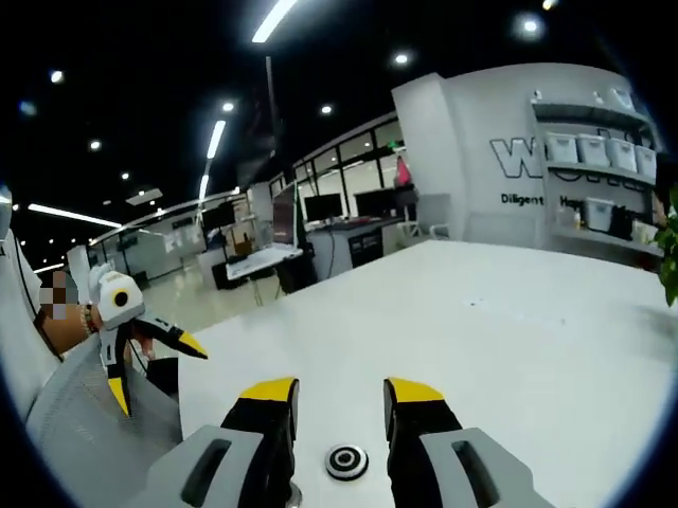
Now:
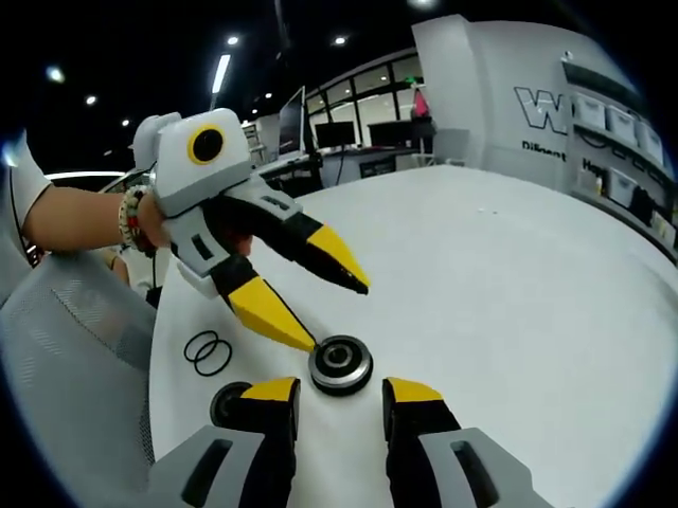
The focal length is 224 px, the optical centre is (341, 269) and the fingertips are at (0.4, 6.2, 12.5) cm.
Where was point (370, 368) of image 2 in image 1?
[367, 461]
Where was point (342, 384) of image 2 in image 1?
[349, 475]
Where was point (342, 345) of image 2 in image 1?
[347, 451]
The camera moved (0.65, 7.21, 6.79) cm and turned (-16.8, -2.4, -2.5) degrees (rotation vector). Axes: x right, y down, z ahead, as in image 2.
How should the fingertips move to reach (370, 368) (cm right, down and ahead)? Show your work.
Same point in image 1: (367, 461)
Lens distortion: too large to triangulate
Estimated depth ≈ 13.4 cm
Right of the camera ≈ 1.8 cm
Down from the camera ≈ 6.4 cm
From the fingertips = (right, down, depth) - fingertips = (1.8, 6.4, 13.4) - (0.4, 6.2, 12.5) = (1.4, 0.2, 0.9) cm
Between the fingers? maybe
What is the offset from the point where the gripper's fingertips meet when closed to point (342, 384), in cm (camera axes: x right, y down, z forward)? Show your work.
Same point in image 1: (349, 475)
Lens distortion: too large to triangulate
Estimated depth ≈ 12.4 cm
Right of the camera ≈ 0.1 cm
Down from the camera ≈ 7.0 cm
From the fingertips = (right, down, depth) - fingertips = (0.1, 7.0, 12.4) - (0.4, 6.2, 12.5) = (-0.3, 0.8, -0.1) cm
Between the fingers? yes
